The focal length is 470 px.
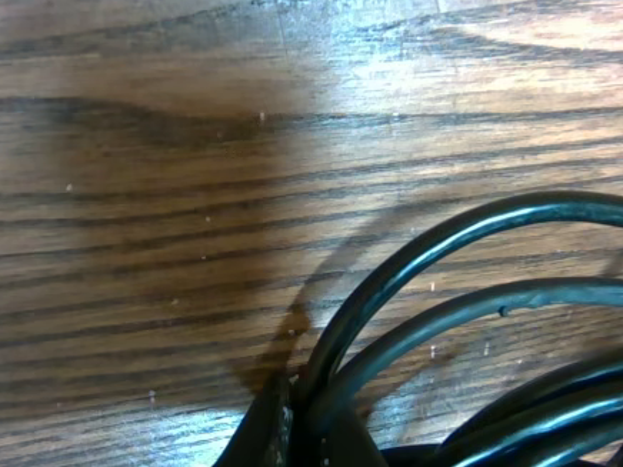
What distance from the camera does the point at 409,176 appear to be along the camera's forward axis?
0.288 feet

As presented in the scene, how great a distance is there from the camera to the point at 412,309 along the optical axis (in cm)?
9.6

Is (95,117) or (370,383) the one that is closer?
(95,117)

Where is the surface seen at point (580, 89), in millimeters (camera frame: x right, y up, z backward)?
(52, 28, -89)

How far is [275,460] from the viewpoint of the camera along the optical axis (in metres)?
0.06

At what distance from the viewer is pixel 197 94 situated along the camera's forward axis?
0.08 meters

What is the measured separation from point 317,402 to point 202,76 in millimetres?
59

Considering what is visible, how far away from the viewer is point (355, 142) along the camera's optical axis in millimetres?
84

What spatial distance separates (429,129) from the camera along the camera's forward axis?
3.38 inches

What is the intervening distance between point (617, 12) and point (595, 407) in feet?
0.25

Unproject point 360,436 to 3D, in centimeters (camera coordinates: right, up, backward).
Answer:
(0.7, -2.9, -6.7)

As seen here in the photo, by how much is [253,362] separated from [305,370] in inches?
0.41

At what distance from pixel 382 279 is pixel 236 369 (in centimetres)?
3.4

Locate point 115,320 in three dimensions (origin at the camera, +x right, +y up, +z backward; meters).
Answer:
(-0.036, -0.016, -0.086)

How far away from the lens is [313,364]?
0.300 feet

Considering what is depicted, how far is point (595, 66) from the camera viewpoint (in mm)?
88

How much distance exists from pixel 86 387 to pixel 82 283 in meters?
0.02

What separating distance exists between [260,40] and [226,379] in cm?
6.4

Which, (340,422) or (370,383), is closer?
(340,422)

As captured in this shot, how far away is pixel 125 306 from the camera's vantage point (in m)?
0.09
